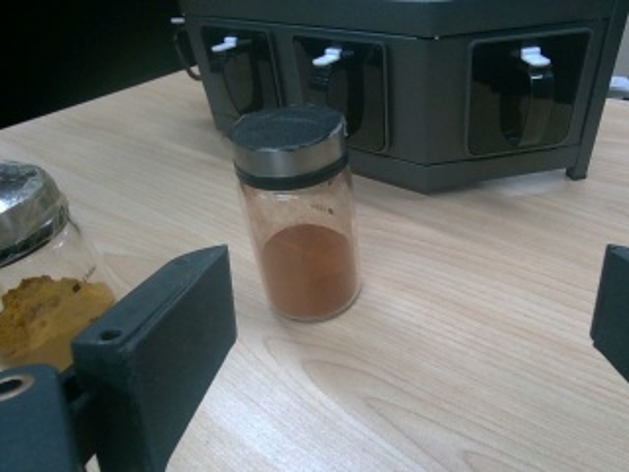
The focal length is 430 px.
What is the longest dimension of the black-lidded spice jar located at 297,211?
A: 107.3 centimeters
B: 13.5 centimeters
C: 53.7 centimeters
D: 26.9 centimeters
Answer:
B
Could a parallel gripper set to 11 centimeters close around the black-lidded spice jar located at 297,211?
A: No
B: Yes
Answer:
B
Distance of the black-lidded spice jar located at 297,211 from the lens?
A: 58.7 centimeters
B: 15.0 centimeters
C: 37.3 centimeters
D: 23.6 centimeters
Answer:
D
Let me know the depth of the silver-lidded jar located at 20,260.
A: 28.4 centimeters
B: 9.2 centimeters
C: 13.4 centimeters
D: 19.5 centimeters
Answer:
D
